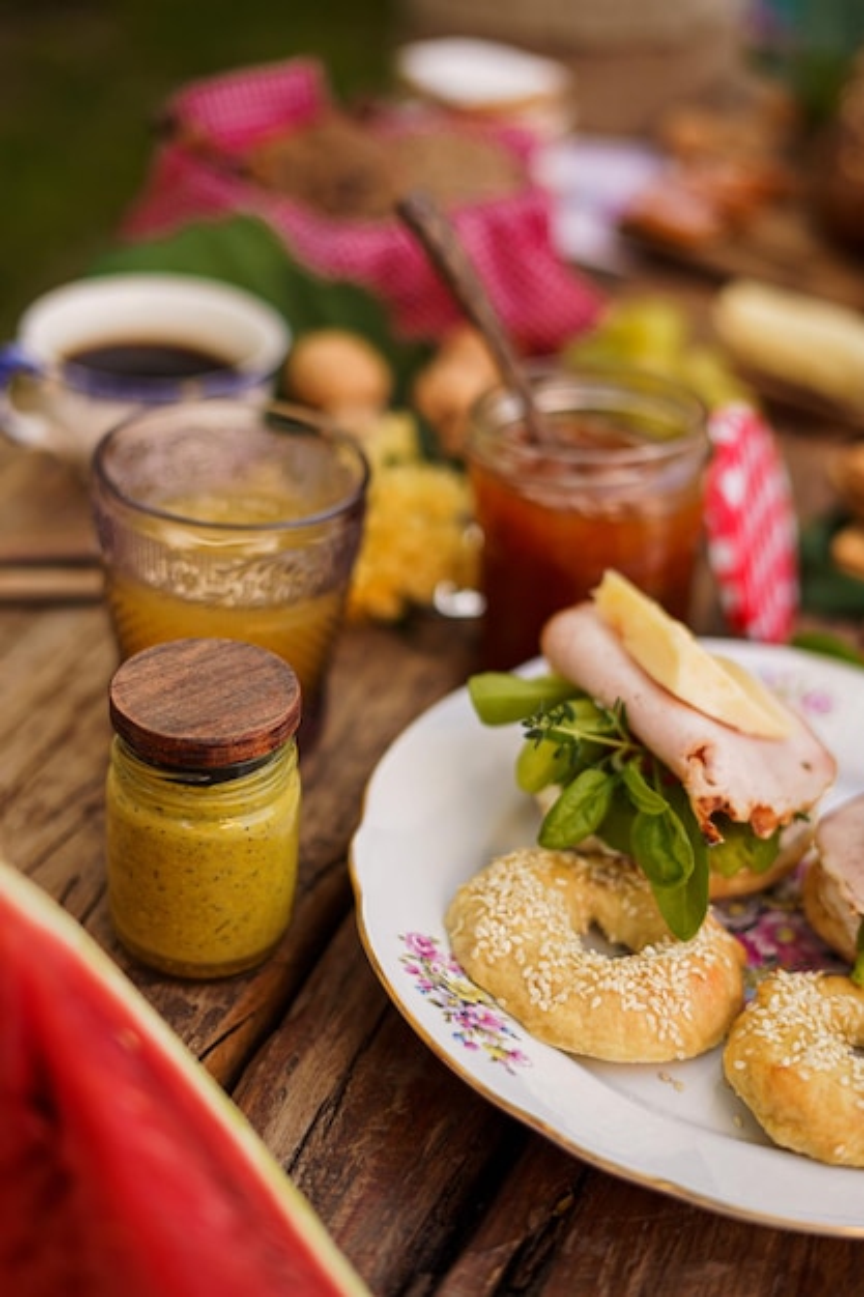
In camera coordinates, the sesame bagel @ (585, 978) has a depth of 0.668 m.
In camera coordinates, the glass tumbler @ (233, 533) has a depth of 0.740 m.
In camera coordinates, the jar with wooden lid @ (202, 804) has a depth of 0.662 m.
